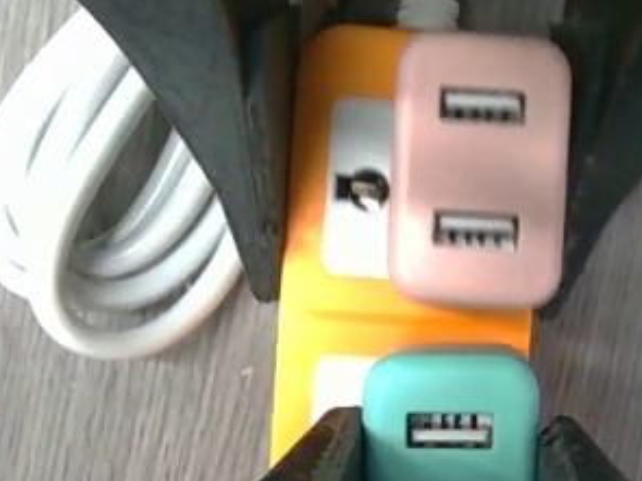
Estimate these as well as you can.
Q: What distance is point 262,388 from the camera at? Give it in inches. Format: JSON
A: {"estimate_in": 8.5}
Q: What distance is point 218,279 from the camera at? Give it in inches. Format: JSON
A: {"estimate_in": 8.3}
Q: What distance is point 18,55 from the camera at? Give it in inches. Format: JSON
A: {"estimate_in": 9.0}
Q: What distance is point 519,22 from the camera at? Give it in inches. Format: JSON
A: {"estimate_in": 8.3}
Q: What distance is point 20,384 from the camera at? Give it in inches. Format: JSON
A: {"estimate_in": 8.8}
Q: What distance is point 488,257 from the camera at? Give it in inches. Format: JSON
A: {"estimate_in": 5.4}
Q: Quick one: depth of point 440,1? Give it in inches. Format: JSON
A: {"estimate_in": 7.6}
Q: What's the straight distance from point 18,55 over to point 20,384? Give it in inches. Format: JSON
A: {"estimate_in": 2.9}
